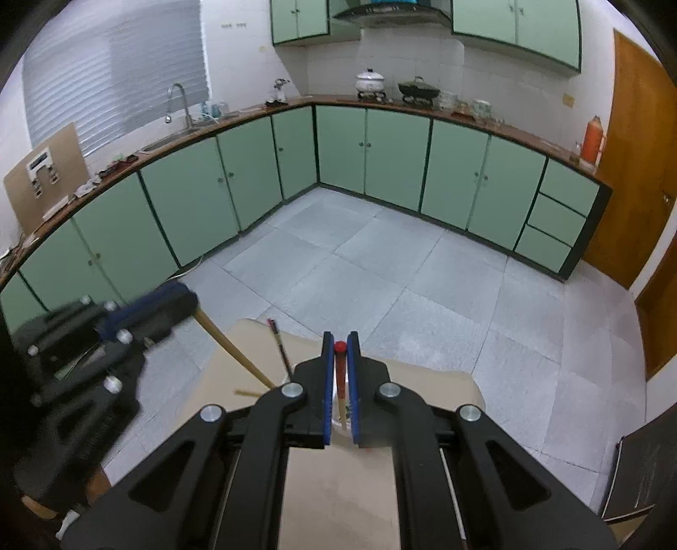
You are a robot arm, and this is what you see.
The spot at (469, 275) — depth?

About 1.41 m

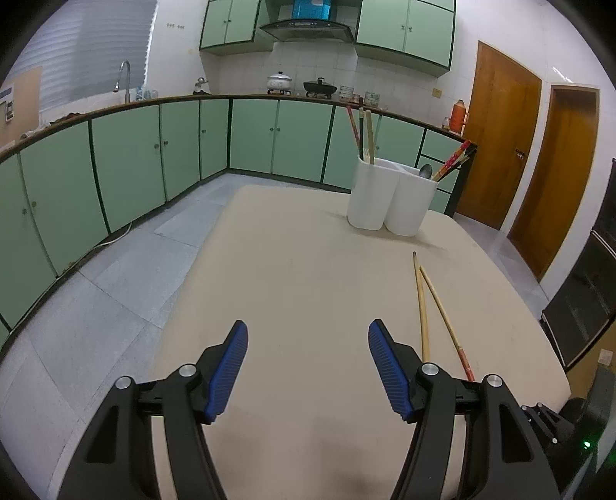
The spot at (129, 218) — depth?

About 1.13 m

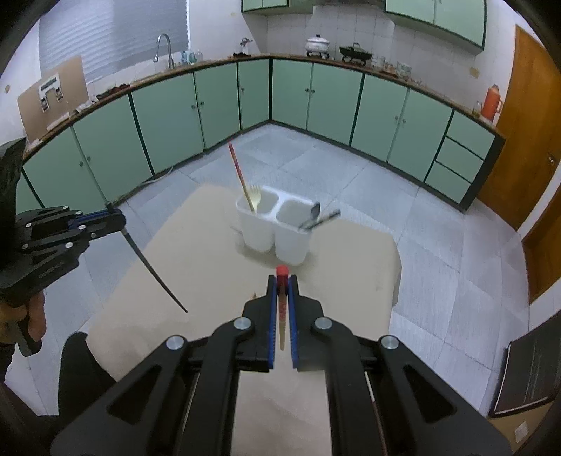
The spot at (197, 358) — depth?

About 0.06 m

